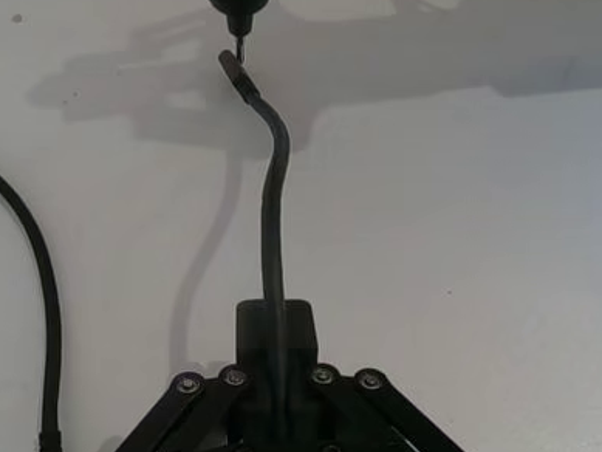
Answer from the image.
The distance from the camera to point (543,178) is 26.6 cm.
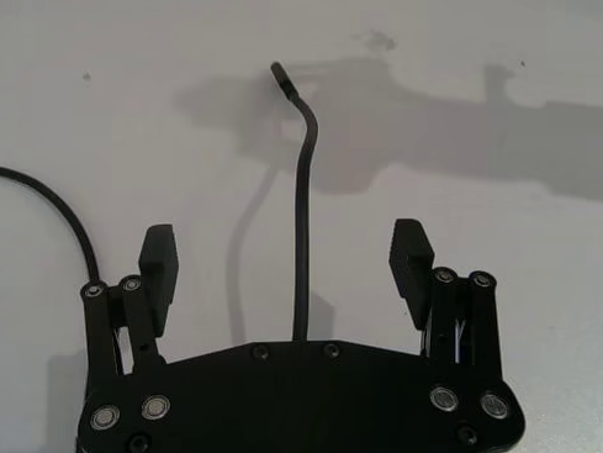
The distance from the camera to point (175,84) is 32.2 cm.
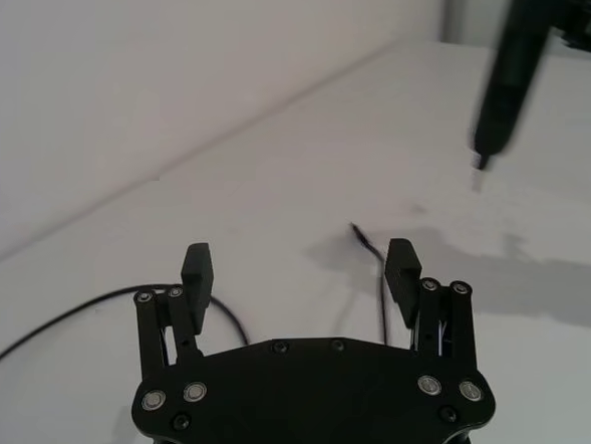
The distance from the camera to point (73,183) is 44.7 cm.
